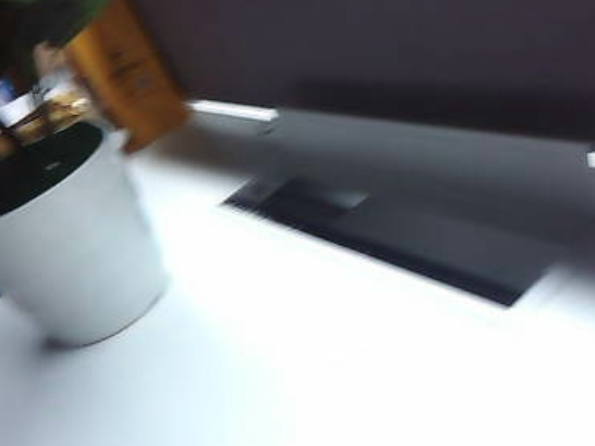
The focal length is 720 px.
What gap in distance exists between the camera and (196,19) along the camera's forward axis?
32.46 inches

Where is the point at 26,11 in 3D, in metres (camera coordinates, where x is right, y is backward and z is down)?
(-0.177, -0.494, -0.138)

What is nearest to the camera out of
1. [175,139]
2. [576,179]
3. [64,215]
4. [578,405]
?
[578,405]

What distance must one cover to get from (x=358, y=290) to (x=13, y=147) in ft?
1.011

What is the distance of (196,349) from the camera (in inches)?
20.94

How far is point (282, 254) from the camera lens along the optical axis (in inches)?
23.53

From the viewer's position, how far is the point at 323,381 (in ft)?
1.455

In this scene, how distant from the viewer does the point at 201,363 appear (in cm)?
51.4

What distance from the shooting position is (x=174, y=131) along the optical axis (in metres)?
0.995

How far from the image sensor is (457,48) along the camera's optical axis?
528 mm

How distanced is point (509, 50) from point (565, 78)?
4.4cm

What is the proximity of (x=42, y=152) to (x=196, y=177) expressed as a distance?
0.230 m

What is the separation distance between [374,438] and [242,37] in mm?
499

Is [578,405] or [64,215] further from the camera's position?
[64,215]

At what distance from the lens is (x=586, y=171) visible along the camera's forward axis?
0.453 m

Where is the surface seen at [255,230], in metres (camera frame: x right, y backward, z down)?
(-0.038, -0.653, 0.007)

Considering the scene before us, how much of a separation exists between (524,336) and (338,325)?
0.130 m

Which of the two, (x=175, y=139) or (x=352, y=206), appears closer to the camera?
(x=352, y=206)

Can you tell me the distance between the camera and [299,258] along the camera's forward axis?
57.8 cm

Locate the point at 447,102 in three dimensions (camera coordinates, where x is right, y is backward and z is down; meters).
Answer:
(0.119, -0.574, -0.095)

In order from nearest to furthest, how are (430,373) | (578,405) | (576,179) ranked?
(578,405) < (430,373) < (576,179)

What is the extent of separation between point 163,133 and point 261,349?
57.4 centimetres

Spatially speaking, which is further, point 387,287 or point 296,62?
point 296,62
